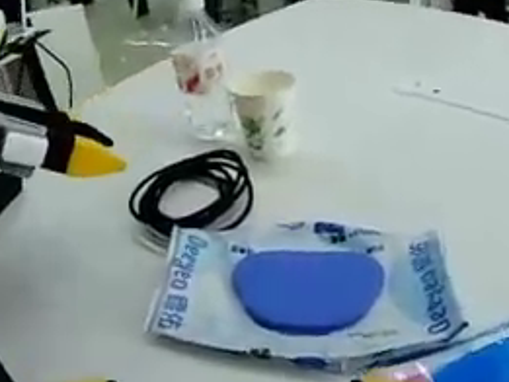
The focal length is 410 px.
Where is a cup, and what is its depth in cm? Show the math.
Pixel: (268, 127)
Endpoints: (236, 114), (293, 114)
Apparent size = 293 - 236 = 57 px
Physical size: about 5.6 cm
Distance = focal length * physical size / apparent size = 410 * 5.6 / 57 = 40.3 cm
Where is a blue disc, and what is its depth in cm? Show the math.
Pixel: (293, 293)
Endpoints: (234, 292), (381, 292)
Apparent size = 381 - 234 = 147 px
Physical size: about 10.3 cm
Distance = focal length * physical size / apparent size = 410 * 10.3 / 147 = 28.7 cm
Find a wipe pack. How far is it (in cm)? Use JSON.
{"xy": [414, 318], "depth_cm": 24.5}
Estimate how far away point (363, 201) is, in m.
0.36
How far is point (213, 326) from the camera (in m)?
0.27
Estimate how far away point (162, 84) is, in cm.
66.1
